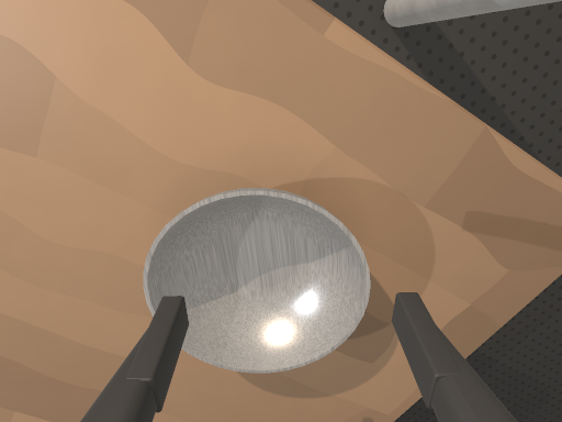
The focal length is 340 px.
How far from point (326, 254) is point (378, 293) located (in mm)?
72

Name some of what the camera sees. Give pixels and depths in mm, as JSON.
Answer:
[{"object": "bowl", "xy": [260, 279], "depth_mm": 287}]

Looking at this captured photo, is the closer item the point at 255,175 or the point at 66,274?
the point at 255,175

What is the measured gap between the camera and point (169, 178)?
252 millimetres

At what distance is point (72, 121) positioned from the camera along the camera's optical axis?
23.3 cm

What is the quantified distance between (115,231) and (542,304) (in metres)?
1.642

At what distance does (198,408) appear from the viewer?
363 mm

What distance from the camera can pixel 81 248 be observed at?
27.7 cm

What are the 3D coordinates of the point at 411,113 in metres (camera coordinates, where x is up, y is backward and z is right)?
(0.066, -0.233, 0.089)

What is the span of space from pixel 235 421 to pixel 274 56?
366mm

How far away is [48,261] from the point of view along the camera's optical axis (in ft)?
0.923

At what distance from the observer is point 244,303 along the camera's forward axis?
0.292m

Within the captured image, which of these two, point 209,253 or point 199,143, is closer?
point 199,143

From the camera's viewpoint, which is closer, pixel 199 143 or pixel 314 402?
pixel 199 143

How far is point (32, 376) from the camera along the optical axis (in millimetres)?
340

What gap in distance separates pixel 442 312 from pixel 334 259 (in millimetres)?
128

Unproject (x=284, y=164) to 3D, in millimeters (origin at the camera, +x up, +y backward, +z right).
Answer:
(34, -248, 3)

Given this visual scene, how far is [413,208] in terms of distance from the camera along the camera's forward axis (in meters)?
0.264
